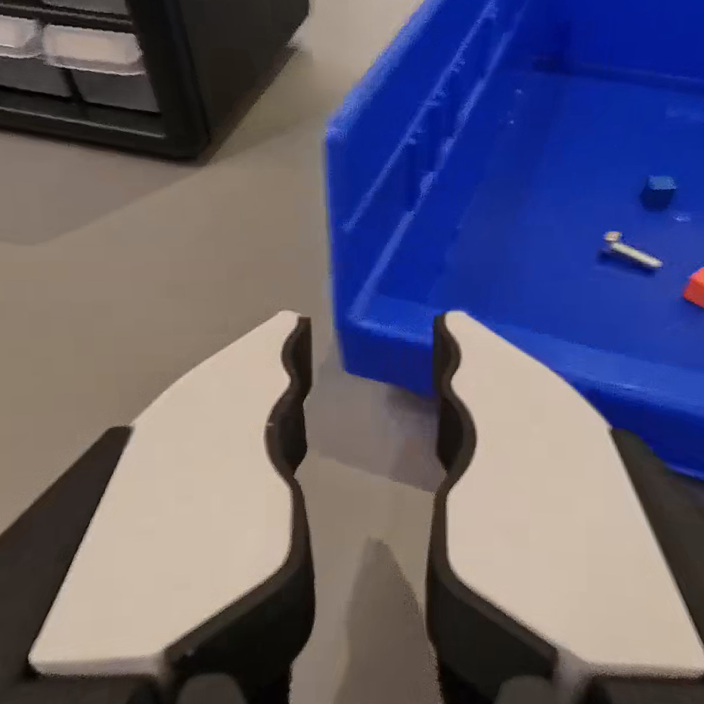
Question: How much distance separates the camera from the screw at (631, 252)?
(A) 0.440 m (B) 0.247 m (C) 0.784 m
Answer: B

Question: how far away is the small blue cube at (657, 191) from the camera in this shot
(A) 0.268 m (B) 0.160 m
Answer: A

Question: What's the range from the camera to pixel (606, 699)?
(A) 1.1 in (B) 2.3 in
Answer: B

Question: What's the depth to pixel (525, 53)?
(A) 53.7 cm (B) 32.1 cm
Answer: B

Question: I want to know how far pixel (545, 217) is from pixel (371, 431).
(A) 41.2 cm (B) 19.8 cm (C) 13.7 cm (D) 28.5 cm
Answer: C

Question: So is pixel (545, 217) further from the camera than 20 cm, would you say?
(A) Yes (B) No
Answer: A

